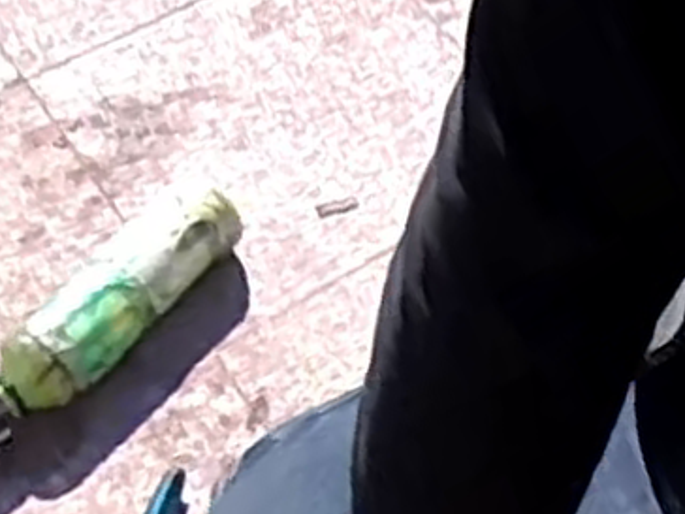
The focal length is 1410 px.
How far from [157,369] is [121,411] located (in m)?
0.037

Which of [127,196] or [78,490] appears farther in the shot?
[127,196]

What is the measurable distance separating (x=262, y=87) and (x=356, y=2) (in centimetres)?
12.6

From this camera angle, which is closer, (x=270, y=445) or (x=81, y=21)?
(x=270, y=445)

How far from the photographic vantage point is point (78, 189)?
3.532 ft

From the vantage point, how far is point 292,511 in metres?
0.751

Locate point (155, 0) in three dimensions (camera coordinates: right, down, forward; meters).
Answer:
(-0.157, -0.215, 1.194)

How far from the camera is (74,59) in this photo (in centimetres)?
114.7

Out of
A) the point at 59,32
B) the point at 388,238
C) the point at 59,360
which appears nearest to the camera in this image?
the point at 59,360

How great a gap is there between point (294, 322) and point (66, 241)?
7.10 inches

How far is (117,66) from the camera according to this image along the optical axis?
114.8 cm

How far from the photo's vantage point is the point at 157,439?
945mm

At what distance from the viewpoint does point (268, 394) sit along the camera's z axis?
96.6 cm

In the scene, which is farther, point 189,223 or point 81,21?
point 81,21

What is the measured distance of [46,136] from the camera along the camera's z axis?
1.101 m

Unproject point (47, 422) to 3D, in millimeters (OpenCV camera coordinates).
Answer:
(-188, 106, 938)

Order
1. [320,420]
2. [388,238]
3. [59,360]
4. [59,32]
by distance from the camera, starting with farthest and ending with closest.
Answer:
[59,32] → [388,238] → [59,360] → [320,420]

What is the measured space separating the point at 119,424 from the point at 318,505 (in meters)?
0.268

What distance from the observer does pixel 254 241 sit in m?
1.029

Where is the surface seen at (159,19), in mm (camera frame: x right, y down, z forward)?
(-152, -198, 1184)

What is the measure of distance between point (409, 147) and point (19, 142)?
0.297 m

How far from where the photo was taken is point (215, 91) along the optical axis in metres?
1.132

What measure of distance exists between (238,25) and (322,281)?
0.276 meters
